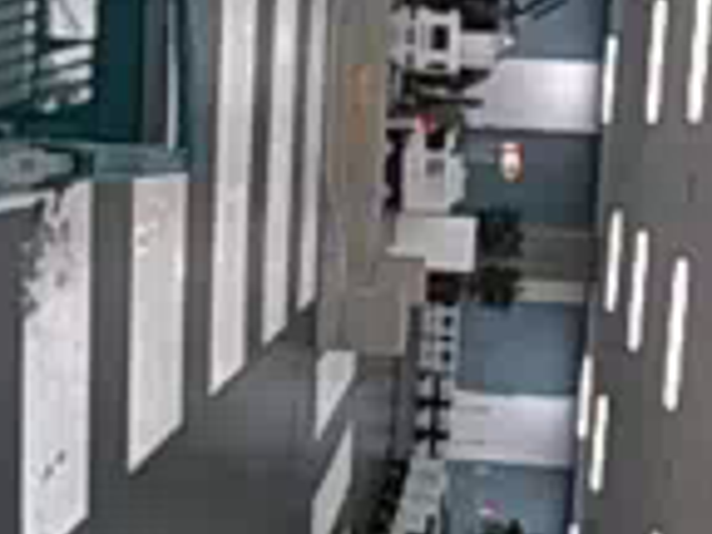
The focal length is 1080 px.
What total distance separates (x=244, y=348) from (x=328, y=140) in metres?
2.282

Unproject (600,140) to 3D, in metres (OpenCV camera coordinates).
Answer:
(2.531, -1.302, 10.921)

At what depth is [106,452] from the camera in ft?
10.210

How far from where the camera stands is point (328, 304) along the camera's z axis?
6.790 metres

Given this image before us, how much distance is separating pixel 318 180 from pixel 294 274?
78.3cm

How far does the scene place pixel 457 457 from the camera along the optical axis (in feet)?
37.932

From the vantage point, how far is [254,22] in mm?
4518

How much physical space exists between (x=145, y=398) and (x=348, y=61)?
405.8cm

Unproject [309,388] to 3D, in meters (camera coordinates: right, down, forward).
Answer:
(-0.277, 0.742, 6.630)

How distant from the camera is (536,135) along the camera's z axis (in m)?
11.071

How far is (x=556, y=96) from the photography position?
10.926 meters

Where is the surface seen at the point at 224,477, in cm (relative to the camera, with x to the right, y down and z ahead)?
(-54.0, 87.9, 454.3)

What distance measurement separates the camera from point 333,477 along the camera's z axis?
7.894 meters

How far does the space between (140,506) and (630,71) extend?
25.363 feet

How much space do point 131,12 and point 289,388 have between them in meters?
5.458

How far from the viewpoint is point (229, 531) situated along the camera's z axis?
468.2 centimetres

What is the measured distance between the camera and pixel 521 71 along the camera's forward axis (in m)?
10.991

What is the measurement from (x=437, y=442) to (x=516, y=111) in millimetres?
3655
